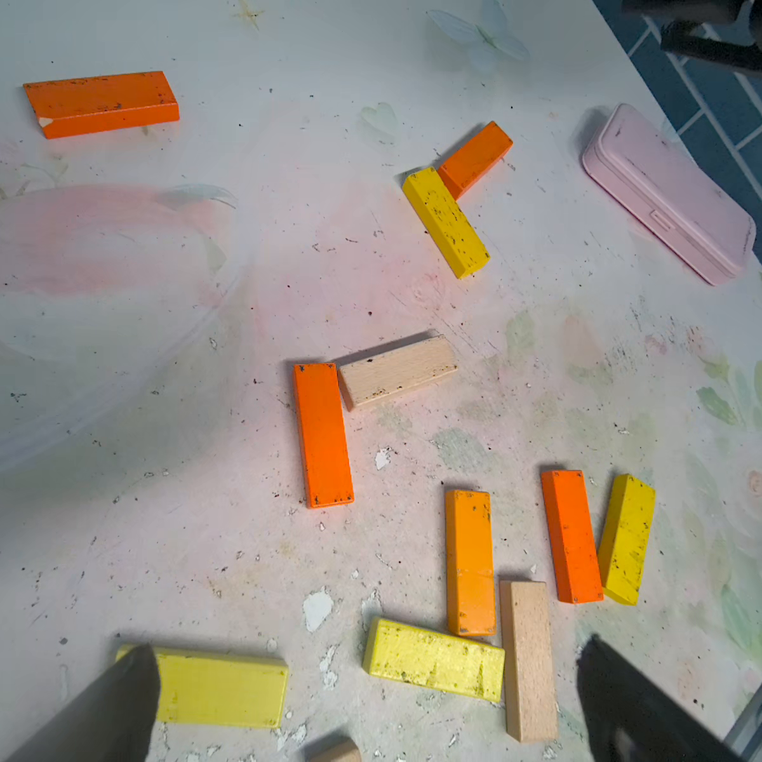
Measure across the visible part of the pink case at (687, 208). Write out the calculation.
Real size ~ 19.3 cm
Edges: (601, 131), (745, 261)
Size in the image = sqrt((745 - 601)**2 + (261 - 131)**2) = 194 px
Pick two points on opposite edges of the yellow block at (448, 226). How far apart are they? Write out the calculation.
Real size ~ 9.2 cm
Edges: (415, 173), (476, 271)
Size in the image = sqrt((476 - 415)**2 + (271 - 173)**2) = 115 px
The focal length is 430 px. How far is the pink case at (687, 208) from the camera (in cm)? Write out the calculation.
Depth = focal length * real size / size in the image = 430 * 19.3 / 194 = 42.8 cm
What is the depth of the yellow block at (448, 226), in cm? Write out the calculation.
Depth = focal length * real size / size in the image = 430 * 9.2 / 115 = 34.4 cm
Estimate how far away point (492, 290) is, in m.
0.362
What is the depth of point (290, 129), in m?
0.342
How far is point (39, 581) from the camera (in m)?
0.226
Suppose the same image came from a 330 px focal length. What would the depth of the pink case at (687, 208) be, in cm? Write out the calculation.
Depth = focal length * real size / size in the image = 330 * 19.3 / 194 = 32.8 cm
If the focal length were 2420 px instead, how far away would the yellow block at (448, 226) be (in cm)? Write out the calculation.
Depth = focal length * real size / size in the image = 2420 * 9.2 / 115 = 193.6 cm
